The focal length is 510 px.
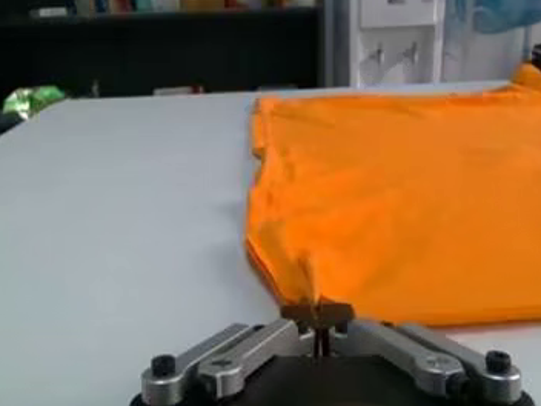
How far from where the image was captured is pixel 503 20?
60.77 inches

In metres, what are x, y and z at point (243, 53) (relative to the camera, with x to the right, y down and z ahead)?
(-0.099, -0.556, 1.864)

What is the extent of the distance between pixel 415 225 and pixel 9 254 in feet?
0.823

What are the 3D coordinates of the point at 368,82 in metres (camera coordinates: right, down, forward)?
(0.315, -0.389, 1.608)

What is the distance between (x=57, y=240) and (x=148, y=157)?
6.06 inches

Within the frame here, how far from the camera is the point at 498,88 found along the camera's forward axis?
62.6 centimetres

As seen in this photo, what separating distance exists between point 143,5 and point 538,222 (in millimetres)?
1712

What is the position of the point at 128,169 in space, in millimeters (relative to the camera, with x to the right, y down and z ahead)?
(-122, -29, 438)

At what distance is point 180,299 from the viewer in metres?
0.261

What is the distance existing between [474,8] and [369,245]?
155.1cm

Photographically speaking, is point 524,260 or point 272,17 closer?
point 524,260

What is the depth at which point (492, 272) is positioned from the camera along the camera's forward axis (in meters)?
0.262

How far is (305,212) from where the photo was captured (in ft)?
1.073

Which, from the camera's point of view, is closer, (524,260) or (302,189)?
(524,260)

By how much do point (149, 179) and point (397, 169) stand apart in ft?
0.655

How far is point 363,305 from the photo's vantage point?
9.80 inches

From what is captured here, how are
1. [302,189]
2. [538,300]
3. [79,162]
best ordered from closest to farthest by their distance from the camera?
[538,300]
[302,189]
[79,162]

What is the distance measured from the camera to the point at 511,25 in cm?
154.6

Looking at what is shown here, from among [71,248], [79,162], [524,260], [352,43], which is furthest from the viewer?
[352,43]

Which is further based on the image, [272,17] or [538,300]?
[272,17]

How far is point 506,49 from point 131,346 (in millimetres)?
2065

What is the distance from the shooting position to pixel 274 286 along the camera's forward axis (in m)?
0.259

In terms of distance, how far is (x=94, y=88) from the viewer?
1.916 meters
